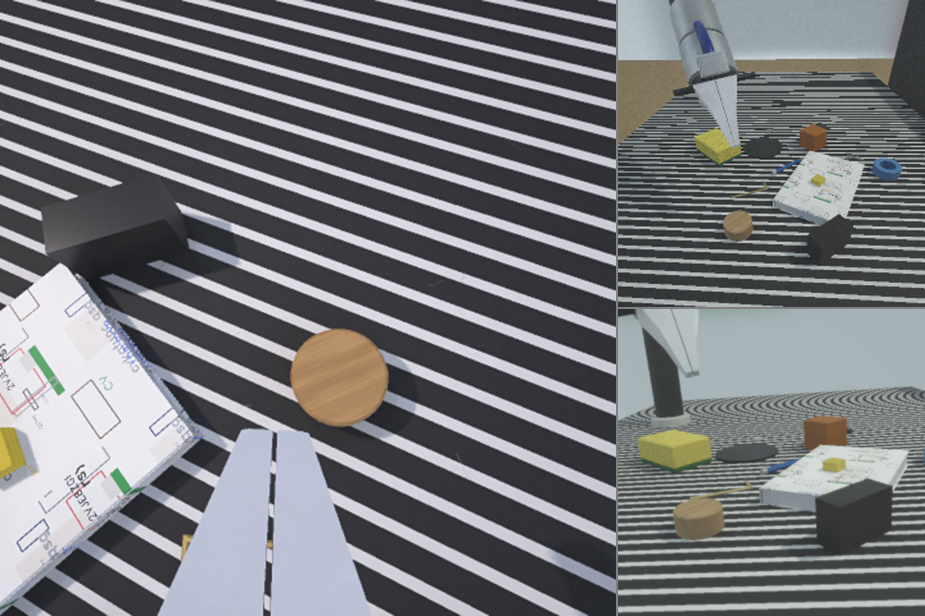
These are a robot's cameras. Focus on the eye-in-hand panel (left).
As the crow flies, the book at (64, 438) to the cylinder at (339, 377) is 14 centimetres.
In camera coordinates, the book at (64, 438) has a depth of 22 centimetres.
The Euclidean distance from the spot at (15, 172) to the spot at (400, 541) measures 31 centimetres.
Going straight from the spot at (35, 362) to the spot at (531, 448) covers 25 centimetres.
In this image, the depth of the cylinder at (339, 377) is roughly 21 centimetres.
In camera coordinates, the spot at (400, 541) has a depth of 21 centimetres.
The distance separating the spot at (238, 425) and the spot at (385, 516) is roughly 8 centimetres.
